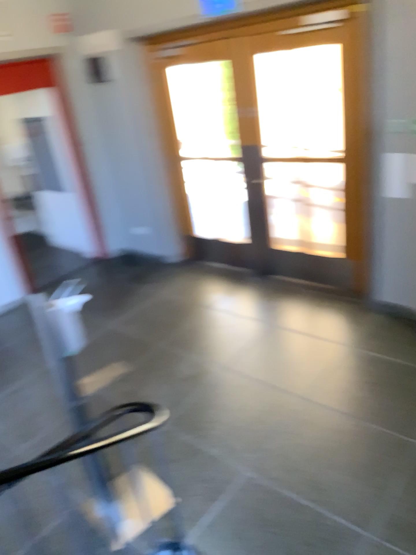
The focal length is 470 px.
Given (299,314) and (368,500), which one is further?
(299,314)

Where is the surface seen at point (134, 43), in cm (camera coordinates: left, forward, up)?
(73, 470, 230)

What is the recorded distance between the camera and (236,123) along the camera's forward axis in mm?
4273

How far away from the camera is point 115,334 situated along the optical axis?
4.20 meters

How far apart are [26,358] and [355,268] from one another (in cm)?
299

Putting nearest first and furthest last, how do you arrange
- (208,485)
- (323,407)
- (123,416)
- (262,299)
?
1. (208,485)
2. (323,407)
3. (123,416)
4. (262,299)

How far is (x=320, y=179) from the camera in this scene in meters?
3.98

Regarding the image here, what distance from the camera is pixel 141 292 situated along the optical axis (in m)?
4.94

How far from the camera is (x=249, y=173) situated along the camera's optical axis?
442cm

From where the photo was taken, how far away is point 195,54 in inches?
167

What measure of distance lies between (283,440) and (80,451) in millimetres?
1258

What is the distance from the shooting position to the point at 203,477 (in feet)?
8.69

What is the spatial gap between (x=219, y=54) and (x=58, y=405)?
10.5 ft

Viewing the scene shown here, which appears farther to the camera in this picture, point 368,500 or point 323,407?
point 323,407

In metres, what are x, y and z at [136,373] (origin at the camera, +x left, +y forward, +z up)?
(0.55, 3.64, -0.79)

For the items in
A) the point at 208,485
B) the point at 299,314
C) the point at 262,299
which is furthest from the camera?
the point at 262,299

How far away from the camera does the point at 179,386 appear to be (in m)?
3.42

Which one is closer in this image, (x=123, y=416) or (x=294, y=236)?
(x=123, y=416)

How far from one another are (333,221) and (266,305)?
3.15 ft

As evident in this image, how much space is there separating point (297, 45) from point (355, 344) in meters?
2.35

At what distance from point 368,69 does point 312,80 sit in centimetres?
52

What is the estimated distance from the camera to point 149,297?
4801 mm

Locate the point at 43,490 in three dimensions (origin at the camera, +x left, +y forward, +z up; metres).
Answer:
(0.92, 2.61, -1.23)
